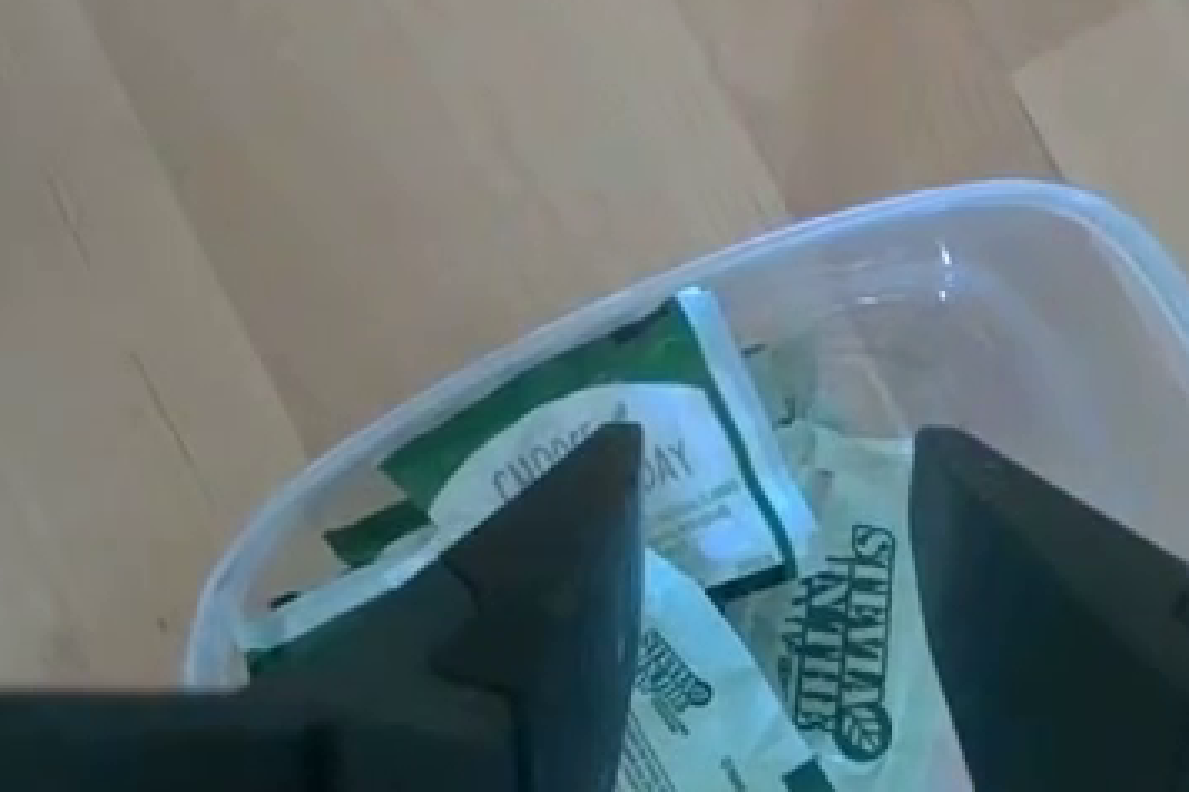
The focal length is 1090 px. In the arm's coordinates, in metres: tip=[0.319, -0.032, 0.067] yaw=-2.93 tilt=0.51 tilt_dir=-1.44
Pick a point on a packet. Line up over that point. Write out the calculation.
Packet: pixel (659, 375)
Where the gripper would land: (742, 489)
Offset right in the picture ≈ -0.012 m
Offset up in the picture ≈ 0.016 m
Picture right, in the arm's axes = (cos(yaw), sin(yaw)) = (cos(-2.93), sin(-2.93)) = (-0.978, -0.210)
Picture up, in the arm's axes = (-sin(yaw), cos(yaw)) = (0.210, -0.978)
Move = offset right × picture right + offset up × picture up = -0.012 × (-0.978, -0.210) + 0.016 × (0.210, -0.978) = (0.015, -0.013) m
New position = tip + move = (0.319, -0.032) + (0.015, -0.013) = (0.334, -0.045) m
Length of the move = √(0.015² + (-0.013)²) = 0.01985 m
Lined up before the move (within 0.02 m)? 0.01985 < 0.02, so yes
